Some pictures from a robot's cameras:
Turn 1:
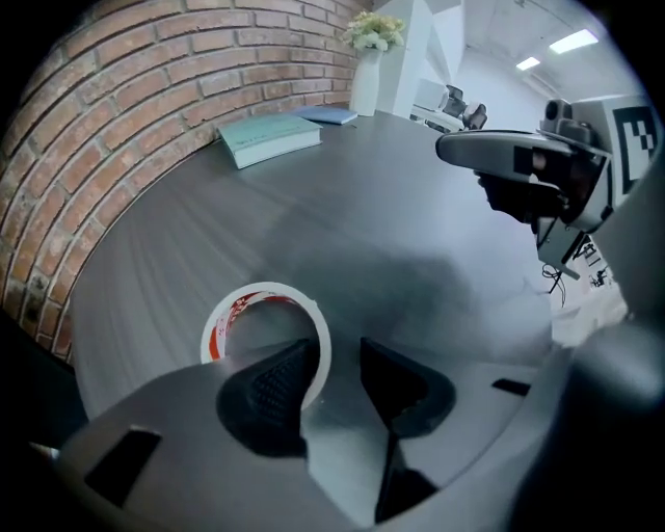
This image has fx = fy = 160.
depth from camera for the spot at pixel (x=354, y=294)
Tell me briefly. Maybe 12.8cm.
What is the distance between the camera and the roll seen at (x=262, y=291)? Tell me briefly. I'd estimate 10.8cm.
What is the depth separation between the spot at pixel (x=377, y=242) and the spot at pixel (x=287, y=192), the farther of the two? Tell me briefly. My estimate is 3.2cm.
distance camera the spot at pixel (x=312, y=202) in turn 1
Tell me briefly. Depth: 17.8cm.
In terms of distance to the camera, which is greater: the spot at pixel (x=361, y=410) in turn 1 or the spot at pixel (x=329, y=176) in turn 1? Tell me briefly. The more distant is the spot at pixel (x=329, y=176) in turn 1.
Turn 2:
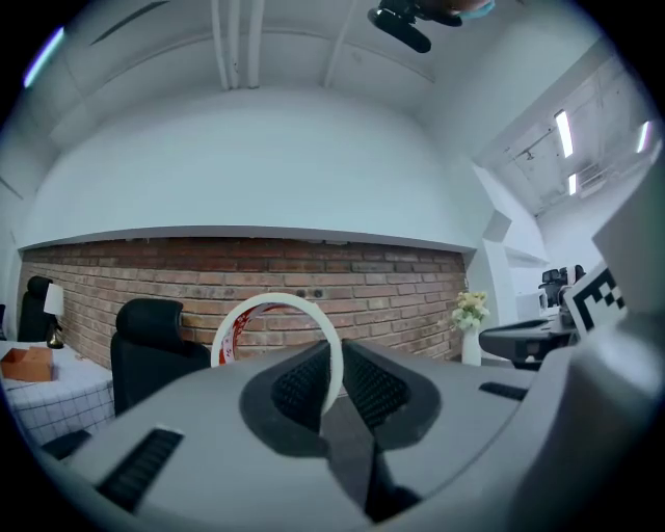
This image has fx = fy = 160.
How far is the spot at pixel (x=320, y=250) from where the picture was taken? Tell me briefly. Somewhere near 69.5cm.
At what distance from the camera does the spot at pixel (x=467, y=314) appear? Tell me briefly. That's 56.5cm.
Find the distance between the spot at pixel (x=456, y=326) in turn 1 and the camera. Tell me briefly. Estimated at 11.5cm.
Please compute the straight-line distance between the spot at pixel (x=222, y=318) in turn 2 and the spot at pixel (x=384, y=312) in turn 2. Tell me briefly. Looks like 69.5cm.
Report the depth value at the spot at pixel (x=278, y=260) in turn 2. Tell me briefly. It's 63.6cm away.
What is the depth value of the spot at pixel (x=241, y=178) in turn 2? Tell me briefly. Somewhere near 53.8cm.
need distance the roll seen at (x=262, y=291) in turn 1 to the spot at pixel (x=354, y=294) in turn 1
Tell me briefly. It comes to 7.2cm.
